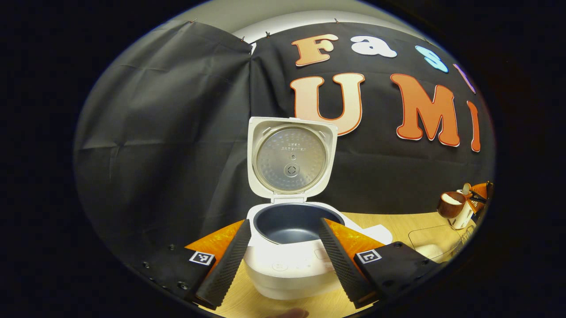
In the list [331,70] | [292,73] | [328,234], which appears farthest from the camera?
[292,73]

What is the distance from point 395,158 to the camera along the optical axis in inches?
15.34

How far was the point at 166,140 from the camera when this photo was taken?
15.95 inches

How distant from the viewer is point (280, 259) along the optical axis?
4.73 inches

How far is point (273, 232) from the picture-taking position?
0.336 metres

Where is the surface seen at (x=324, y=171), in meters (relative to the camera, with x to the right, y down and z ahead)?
(0.120, 0.032, 0.387)

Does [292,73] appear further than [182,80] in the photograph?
Yes

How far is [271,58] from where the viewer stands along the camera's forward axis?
68.7cm

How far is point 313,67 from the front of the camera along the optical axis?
51.9 centimetres

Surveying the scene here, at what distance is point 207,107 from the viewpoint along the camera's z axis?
544mm

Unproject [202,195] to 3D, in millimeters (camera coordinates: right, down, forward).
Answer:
(-343, 171, 530)

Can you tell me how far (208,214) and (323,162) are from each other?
1.780 feet

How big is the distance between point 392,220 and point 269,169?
57.1 centimetres

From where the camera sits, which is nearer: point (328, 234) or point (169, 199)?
point (328, 234)

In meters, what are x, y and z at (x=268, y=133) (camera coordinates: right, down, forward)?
(-0.033, -0.076, 0.333)

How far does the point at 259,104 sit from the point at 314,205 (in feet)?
2.149

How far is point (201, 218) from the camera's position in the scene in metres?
0.507

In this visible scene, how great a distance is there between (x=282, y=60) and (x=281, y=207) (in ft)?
2.836

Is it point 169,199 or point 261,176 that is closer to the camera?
point 261,176

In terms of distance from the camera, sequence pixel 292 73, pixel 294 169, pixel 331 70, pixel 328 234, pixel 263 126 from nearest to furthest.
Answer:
pixel 328 234, pixel 263 126, pixel 294 169, pixel 331 70, pixel 292 73

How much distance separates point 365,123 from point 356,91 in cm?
14.7

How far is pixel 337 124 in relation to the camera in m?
0.485

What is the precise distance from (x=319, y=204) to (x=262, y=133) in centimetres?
26.3
